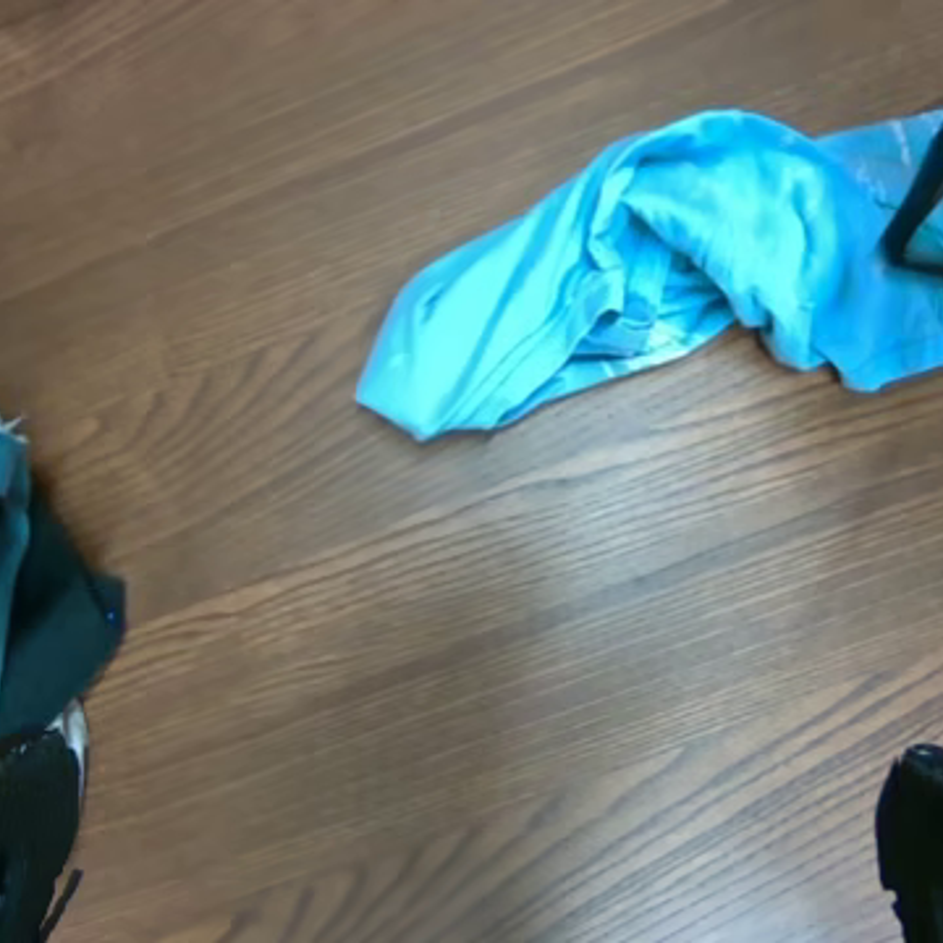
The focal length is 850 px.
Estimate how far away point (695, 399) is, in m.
0.466
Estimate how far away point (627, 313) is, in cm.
45.1
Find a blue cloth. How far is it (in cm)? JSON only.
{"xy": [711, 231], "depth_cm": 42.6}
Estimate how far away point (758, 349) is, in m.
0.467
